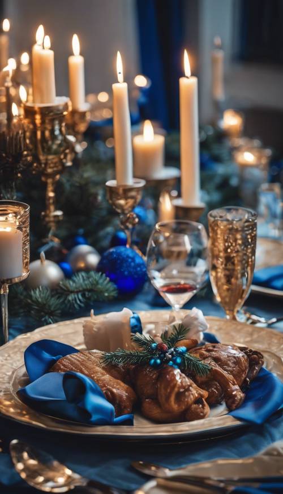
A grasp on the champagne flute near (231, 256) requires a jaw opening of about 6 cm.
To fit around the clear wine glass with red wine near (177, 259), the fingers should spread 9 cm.
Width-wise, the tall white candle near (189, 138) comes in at 3 cm.
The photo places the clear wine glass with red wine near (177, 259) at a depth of 148 cm.
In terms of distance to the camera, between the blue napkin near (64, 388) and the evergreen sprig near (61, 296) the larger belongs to the evergreen sprig.
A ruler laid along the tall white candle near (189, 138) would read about 26 cm.
